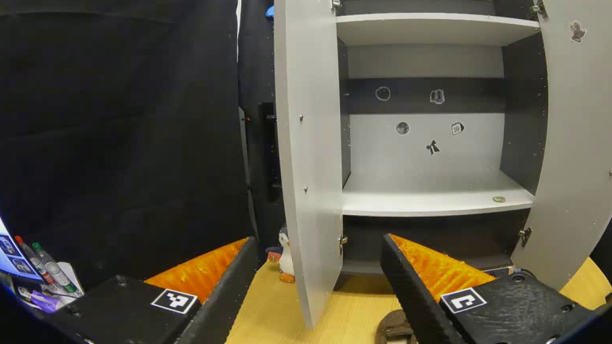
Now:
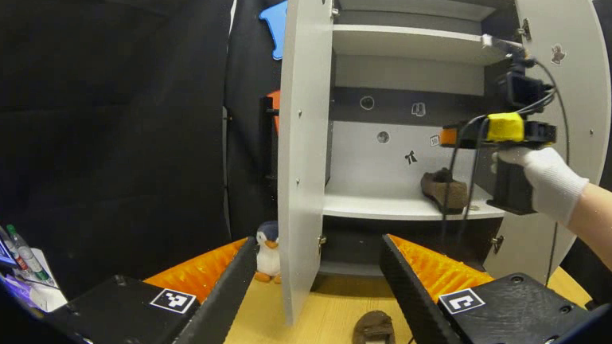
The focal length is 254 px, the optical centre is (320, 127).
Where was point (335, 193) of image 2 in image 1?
[355, 190]
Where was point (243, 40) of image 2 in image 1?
[252, 39]
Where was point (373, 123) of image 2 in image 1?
[391, 114]
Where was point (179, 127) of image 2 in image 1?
[196, 132]
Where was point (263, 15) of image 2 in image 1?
[269, 12]
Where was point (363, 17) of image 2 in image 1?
[369, 6]
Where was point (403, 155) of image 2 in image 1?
[424, 146]
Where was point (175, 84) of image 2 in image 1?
[187, 89]
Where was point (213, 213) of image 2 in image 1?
[239, 215]
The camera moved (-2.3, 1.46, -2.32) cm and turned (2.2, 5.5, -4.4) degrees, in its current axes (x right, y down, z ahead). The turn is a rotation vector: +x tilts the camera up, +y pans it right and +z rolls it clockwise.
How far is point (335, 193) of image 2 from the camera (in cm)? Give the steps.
Same point in image 1: (355, 190)
Lens distortion: too large to triangulate
Estimated depth ~ 65.8 cm
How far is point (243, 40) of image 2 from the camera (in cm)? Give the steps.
Same point in image 1: (252, 39)
Lens distortion: too large to triangulate
Estimated depth ~ 112.8 cm
